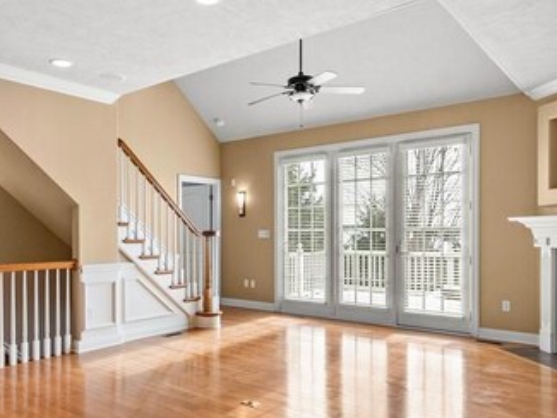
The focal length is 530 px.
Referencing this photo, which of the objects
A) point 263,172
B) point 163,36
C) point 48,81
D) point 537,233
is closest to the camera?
point 163,36

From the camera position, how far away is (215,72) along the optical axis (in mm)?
7427

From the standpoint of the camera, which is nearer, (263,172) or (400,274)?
(400,274)

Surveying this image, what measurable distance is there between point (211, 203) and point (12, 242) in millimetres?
3660

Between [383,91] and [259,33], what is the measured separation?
10.6ft

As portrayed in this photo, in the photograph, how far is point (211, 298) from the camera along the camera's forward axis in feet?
22.3

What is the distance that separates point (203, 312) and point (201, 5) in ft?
13.8

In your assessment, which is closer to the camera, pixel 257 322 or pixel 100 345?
pixel 100 345

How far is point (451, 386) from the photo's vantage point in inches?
177

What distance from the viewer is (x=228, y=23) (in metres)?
3.82

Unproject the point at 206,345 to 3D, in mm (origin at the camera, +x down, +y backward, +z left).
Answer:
(1503, -5738, 812)

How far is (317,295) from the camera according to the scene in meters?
7.95

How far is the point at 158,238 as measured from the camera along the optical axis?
6.83 meters

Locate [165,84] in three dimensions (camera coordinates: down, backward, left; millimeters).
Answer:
(-1868, -7897, 1732)

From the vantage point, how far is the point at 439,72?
6.45 meters

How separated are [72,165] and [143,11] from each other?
227 cm

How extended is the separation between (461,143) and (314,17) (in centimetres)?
364

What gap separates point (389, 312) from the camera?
727cm

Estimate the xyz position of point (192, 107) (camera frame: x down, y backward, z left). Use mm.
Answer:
(-1619, -8392, 1397)

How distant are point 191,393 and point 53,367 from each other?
150 cm

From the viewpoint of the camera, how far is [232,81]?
24.6 ft

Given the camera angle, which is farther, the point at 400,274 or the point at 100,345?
the point at 400,274

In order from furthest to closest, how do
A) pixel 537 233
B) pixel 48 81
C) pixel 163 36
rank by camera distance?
pixel 537 233 > pixel 48 81 > pixel 163 36
